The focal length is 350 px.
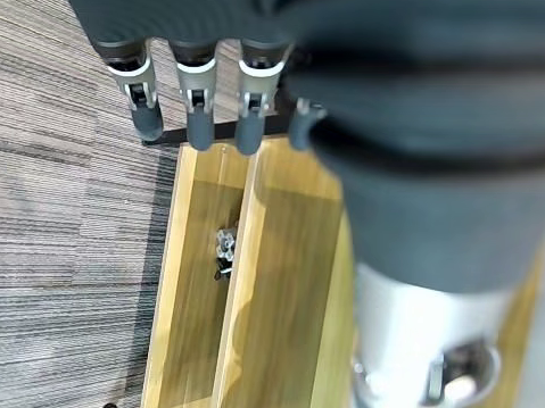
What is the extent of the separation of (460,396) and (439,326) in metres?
0.018

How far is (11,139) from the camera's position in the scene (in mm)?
512

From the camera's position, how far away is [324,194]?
1.909ft

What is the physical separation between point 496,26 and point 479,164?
0.019 m

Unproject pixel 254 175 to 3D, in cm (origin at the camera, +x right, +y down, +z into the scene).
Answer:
(-2.5, -3.8, 47.8)

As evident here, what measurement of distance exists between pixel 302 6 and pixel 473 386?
84 millimetres

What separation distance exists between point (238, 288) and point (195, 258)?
0.610 ft

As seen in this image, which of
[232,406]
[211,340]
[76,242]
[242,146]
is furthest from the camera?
[211,340]

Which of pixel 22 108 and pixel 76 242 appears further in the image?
pixel 76 242

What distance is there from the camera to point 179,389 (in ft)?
2.144

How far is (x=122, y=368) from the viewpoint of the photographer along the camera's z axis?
0.683 m

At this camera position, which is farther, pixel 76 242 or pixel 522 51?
pixel 76 242

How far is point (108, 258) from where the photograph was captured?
0.637 meters

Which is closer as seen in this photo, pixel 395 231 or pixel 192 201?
pixel 395 231

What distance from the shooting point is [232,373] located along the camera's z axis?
0.496 m

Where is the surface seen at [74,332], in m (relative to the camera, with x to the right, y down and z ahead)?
(-0.352, 0.229, 0.611)

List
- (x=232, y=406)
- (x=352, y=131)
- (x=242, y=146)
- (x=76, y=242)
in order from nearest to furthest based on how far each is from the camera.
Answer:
(x=352, y=131)
(x=242, y=146)
(x=232, y=406)
(x=76, y=242)

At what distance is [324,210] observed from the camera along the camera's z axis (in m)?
0.584

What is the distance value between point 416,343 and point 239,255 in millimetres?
411

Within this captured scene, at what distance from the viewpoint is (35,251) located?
1.816 ft

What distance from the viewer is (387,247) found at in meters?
0.070

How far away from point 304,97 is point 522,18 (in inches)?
1.44

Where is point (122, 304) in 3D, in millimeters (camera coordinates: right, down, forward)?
(-290, 193, 666)
